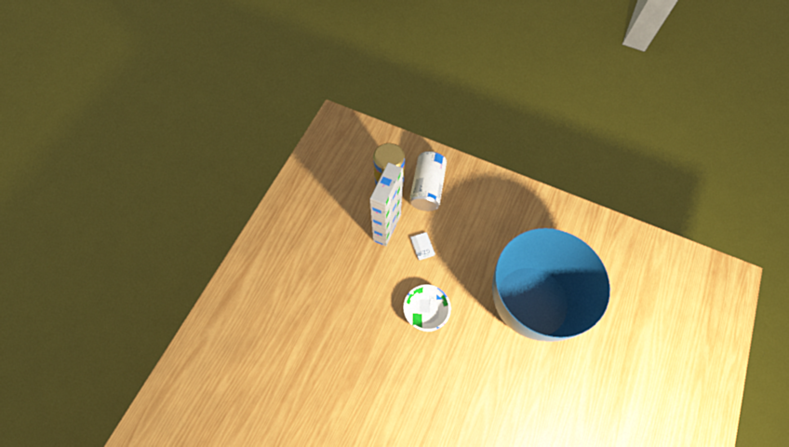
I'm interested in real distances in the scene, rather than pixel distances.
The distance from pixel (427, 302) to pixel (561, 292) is 283 mm.
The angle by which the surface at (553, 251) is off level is 77 deg.
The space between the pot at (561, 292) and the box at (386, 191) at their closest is 225 mm.
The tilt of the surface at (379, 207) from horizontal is 89 deg.
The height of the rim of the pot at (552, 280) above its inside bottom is 143 mm.
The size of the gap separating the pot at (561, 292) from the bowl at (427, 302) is 87 mm.
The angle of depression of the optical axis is 66 deg.
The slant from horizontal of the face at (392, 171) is 0 deg.
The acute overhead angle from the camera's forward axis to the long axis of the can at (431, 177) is 10 deg.
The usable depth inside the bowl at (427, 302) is 26 mm.
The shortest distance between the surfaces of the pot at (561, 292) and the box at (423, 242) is 141 mm.
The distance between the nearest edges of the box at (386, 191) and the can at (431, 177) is 26 mm.
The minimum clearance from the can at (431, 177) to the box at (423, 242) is 53 mm.
